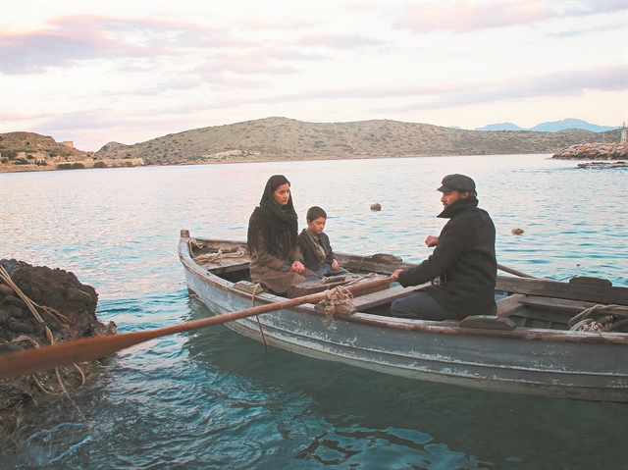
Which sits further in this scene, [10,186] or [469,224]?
[10,186]

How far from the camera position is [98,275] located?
1500cm

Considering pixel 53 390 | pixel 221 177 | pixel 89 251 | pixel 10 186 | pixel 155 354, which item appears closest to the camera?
pixel 53 390

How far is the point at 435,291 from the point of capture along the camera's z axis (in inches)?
250

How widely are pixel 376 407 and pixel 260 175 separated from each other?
72027 millimetres

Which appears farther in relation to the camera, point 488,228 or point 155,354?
point 155,354

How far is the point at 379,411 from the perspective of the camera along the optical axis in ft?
20.2

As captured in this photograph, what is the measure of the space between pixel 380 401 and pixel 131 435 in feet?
8.78

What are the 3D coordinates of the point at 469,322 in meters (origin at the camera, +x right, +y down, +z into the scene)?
(1.55, 0.87, 5.64)

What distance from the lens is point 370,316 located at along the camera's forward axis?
21.0 ft

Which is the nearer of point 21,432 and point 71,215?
point 21,432

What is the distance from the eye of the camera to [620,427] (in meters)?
5.45

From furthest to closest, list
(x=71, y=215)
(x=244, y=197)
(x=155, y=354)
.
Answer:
(x=244, y=197), (x=71, y=215), (x=155, y=354)

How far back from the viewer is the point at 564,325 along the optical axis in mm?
6801

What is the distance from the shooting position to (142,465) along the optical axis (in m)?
5.30

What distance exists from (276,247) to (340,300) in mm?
1975

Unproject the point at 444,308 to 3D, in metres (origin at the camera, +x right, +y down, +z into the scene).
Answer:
(1.44, 0.81, 6.23)

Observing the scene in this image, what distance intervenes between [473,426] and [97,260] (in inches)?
562

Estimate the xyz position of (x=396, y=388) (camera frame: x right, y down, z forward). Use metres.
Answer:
(0.95, 1.76, 6.54)

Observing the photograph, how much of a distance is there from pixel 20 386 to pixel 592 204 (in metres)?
27.0

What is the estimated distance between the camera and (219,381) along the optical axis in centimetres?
732

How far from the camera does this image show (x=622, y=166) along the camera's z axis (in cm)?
5053

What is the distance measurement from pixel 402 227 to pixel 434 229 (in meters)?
1.36
